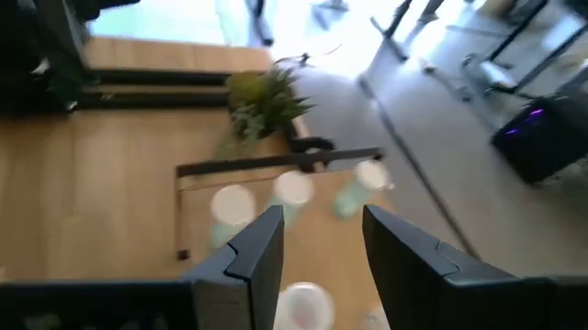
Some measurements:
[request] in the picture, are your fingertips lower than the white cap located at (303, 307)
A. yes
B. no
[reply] B
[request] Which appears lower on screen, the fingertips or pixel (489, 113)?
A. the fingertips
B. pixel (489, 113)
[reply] A
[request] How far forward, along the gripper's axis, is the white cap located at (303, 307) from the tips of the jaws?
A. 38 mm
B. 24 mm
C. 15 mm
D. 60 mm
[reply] A
